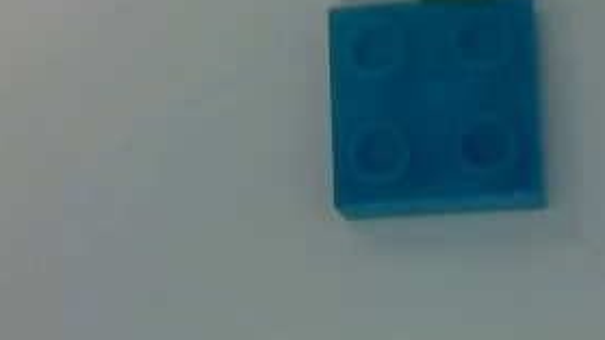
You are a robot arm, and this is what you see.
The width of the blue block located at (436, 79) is 3.0 centimeters.
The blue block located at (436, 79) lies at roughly 19.3 centimeters from the camera.
